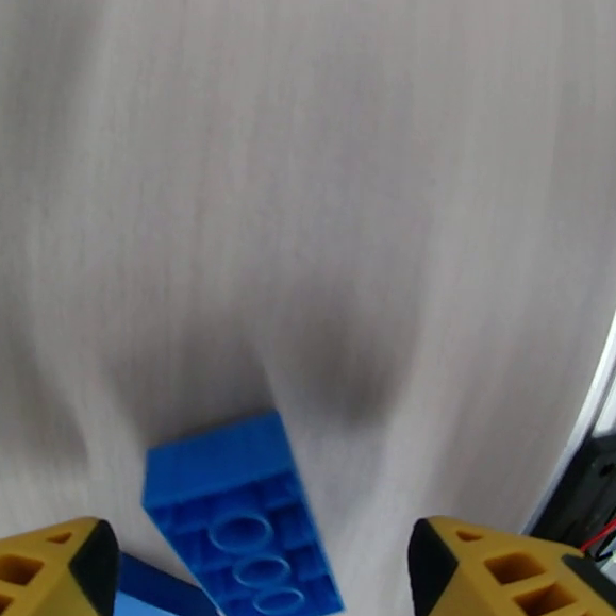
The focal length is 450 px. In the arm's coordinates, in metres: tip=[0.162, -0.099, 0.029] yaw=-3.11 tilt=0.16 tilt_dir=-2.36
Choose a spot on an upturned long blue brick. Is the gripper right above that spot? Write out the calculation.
Upturned long blue brick: at (243, 528)
Going straight down, the gripper lands at: (281, 548)
Offset right in the picture ≈ -0.009 m
Offset up in the picture ≈ 0.006 m
Picture right, in the arm's axes = (cos(yaw), sin(yaw)) = (cos(-3.11), sin(-3.11)) = (-1.000, -0.032)
Picture up, in the arm's axes = (-sin(yaw), cos(yaw)) = (0.032, -1.000)
Move = offset right × picture right + offset up × picture up = -0.009 × (-1.000, -0.032) + 0.006 × (0.032, -1.000) = (0.009, -0.006) m
New position = tip + move = (0.162, -0.099) + (0.009, -0.006) = (0.171, -0.105) m
Distance to move = √(0.009² + (-0.006)²) = 0.011 m
Lined up (within 0.02 m)? 0.011 < 0.02, so yes
